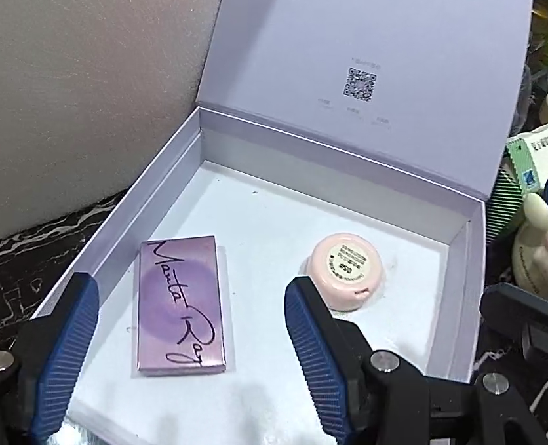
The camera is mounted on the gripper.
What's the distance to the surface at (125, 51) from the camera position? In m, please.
0.224 m from the camera.
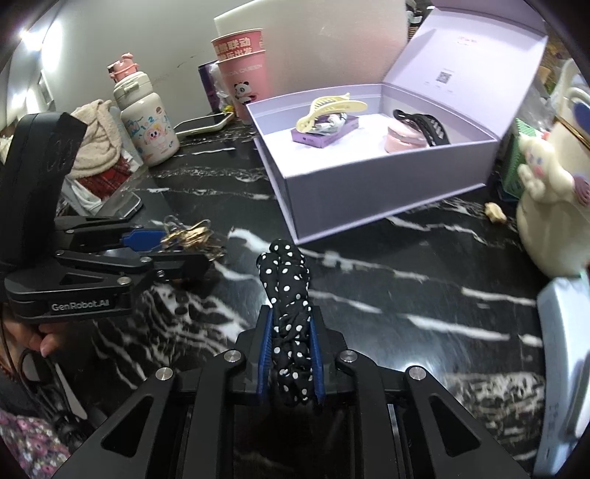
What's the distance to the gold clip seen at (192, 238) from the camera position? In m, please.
0.163 m from the camera.
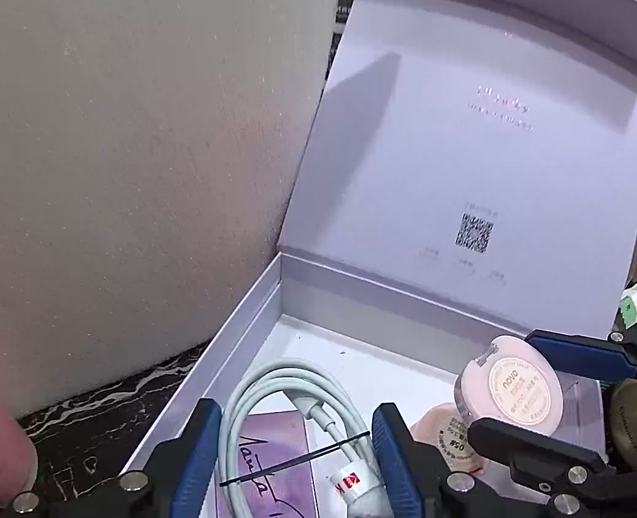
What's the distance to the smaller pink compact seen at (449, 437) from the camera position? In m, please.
0.169 m from the camera.
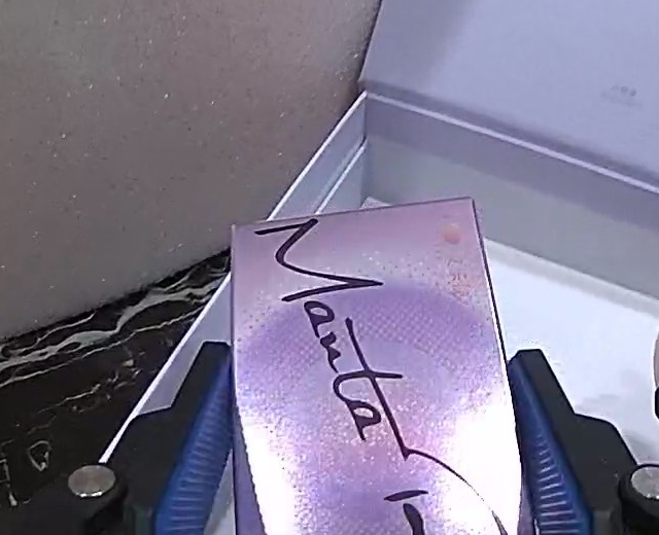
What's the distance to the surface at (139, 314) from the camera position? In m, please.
0.239 m from the camera.
